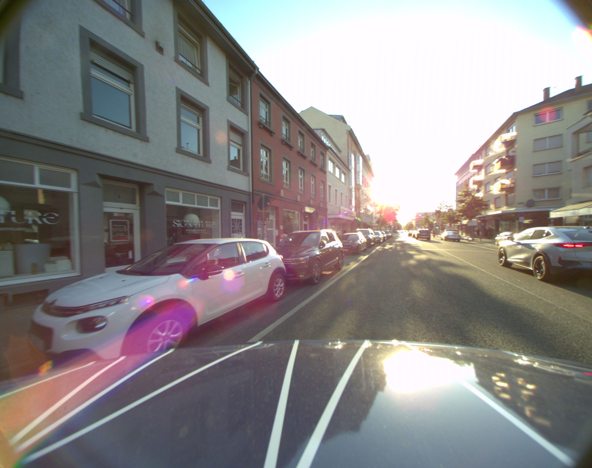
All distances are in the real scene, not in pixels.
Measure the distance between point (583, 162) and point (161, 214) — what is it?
29.8 meters

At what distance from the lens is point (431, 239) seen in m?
30.5

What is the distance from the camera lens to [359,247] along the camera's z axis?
13.9 meters

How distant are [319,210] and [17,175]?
55.3 feet

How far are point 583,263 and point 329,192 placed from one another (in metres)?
18.8

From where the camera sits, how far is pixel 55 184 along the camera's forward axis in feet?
15.6

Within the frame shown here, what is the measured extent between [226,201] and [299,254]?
15.4ft

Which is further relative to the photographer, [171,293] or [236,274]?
[236,274]

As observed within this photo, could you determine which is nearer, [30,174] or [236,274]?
[236,274]

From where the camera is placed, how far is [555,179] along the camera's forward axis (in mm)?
24613

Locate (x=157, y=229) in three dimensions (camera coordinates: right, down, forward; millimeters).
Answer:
(-4412, -217, 6582)

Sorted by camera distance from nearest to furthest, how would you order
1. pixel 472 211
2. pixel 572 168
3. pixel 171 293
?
pixel 171 293 → pixel 572 168 → pixel 472 211

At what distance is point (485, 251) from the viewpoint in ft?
51.1

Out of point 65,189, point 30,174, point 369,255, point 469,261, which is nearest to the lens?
point 30,174

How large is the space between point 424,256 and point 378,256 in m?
2.65

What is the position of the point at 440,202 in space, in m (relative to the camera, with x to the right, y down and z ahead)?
(33.91, -8.03, 49.28)

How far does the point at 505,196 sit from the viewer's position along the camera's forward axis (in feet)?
96.9

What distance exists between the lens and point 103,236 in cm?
578

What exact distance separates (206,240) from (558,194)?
1516 inches

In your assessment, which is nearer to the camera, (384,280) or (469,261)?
(384,280)

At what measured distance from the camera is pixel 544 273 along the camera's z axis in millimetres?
5817

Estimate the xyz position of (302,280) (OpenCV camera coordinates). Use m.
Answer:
(0.15, 1.17, 5.60)

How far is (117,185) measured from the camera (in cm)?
588
